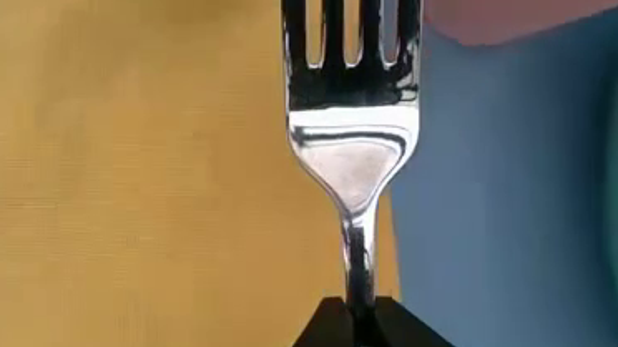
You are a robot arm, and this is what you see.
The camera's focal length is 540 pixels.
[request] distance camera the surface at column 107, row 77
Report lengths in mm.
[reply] approx. 137 mm
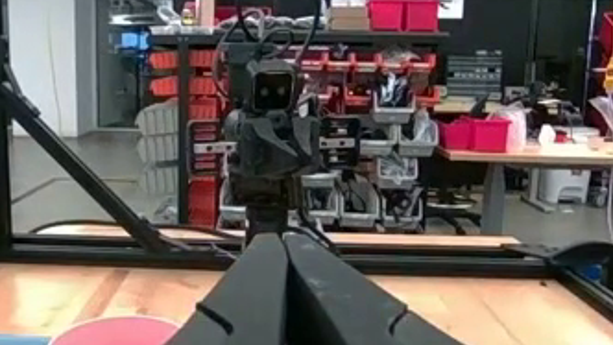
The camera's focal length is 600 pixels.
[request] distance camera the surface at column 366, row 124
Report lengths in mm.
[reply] approx. 2356 mm
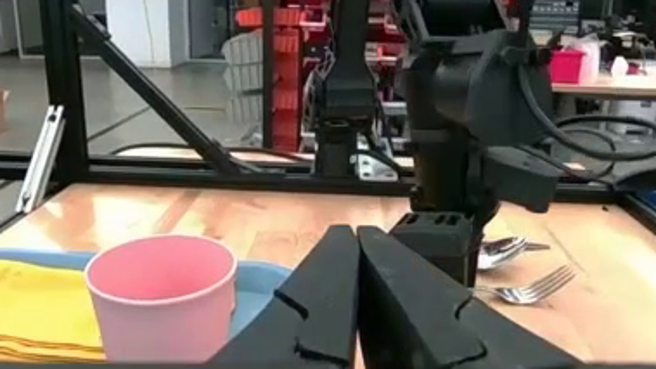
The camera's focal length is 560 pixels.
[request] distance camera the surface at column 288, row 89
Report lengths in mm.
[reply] approx. 2533 mm
